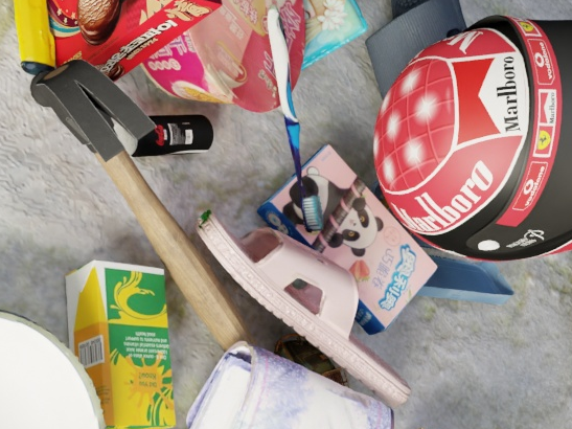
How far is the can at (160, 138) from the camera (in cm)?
76.3
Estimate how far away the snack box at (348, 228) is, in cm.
85.7
